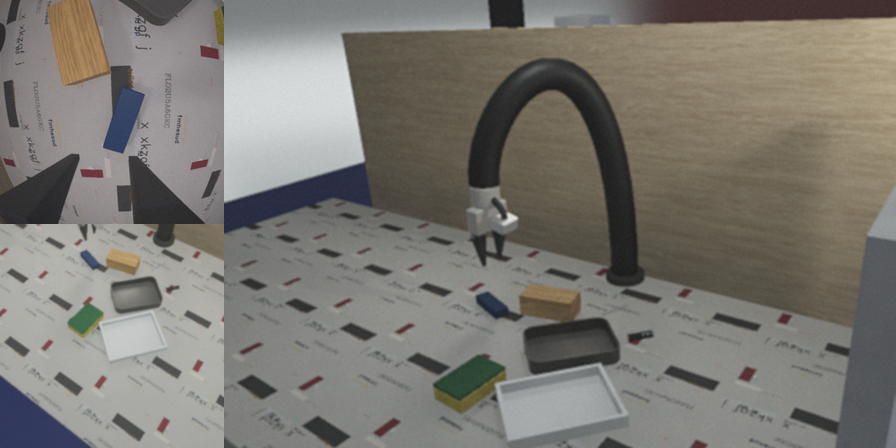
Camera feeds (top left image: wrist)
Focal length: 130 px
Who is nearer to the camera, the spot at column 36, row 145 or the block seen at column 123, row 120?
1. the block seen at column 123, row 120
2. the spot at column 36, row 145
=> 1. the block seen at column 123, row 120
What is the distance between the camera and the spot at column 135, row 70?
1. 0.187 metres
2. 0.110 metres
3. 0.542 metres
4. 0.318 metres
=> 1. 0.187 metres
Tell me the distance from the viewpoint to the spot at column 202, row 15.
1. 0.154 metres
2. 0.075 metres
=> 1. 0.154 metres
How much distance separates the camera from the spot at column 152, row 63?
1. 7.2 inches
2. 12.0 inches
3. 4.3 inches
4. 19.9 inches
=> 1. 7.2 inches
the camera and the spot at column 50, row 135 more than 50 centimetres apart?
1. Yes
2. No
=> 2. No
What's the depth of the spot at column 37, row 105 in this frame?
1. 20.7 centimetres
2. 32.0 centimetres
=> 1. 20.7 centimetres
